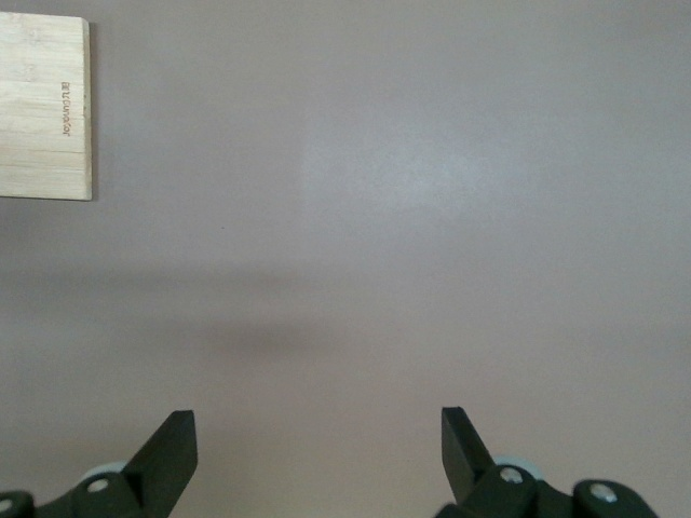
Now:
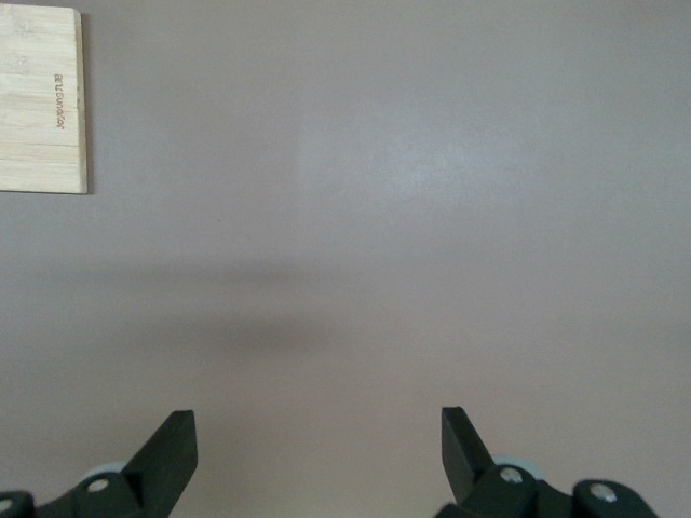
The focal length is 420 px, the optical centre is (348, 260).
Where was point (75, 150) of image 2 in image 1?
[80, 157]
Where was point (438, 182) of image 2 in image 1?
[441, 192]
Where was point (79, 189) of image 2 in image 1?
[84, 195]
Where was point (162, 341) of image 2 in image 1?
[164, 348]
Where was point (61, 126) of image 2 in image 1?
[66, 133]
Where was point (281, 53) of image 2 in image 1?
[286, 63]
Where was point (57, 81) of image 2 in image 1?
[64, 89]
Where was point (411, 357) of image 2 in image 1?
[413, 366]
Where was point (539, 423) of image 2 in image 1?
[540, 433]
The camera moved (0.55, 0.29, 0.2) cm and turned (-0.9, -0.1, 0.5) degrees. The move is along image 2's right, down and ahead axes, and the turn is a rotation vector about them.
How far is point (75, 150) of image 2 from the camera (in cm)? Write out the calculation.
In image 1: (80, 157)
Lens distortion: small
With the camera's turn undone = (80, 157) rotated by (0.9, 0.1, -0.5) degrees = (79, 152)
Disparity in x = 79 - 75 = 4 px, too small to triangulate
Depth by eye ≈ 56.5 cm
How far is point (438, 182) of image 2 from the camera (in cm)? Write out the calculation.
In image 1: (441, 192)
Lens distortion: small
With the camera's turn undone = (441, 192) rotated by (0.9, 0.1, -0.5) degrees = (441, 184)
Disparity in x = 441 - 438 = 3 px, too small to triangulate
Depth by eye ≈ 59.2 cm
